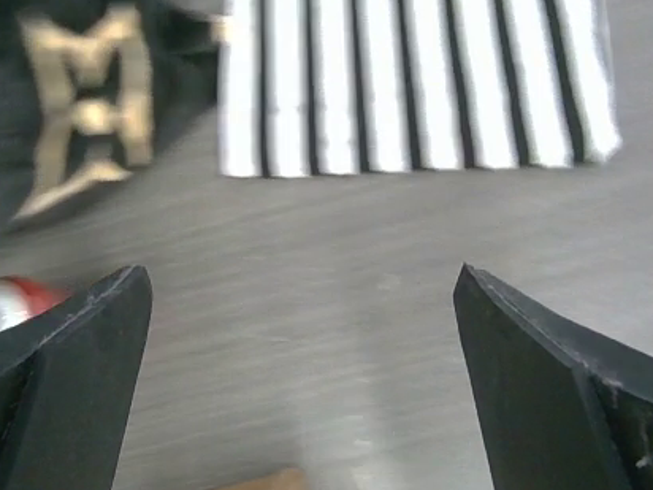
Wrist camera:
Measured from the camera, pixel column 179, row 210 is 49 centimeters away.
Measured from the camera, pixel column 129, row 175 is 46 centimeters away.
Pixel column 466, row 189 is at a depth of 46 centimeters.
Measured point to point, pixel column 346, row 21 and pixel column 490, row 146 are 15 centimeters apart.
